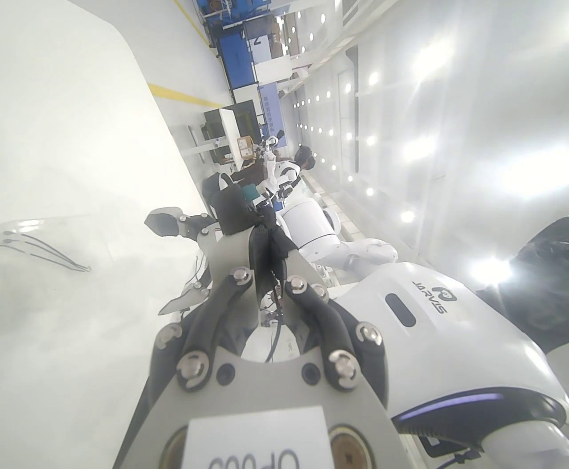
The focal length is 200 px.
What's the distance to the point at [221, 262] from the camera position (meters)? 0.111 m
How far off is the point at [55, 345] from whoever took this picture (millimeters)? 241 mm
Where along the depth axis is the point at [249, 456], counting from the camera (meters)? 0.043 m
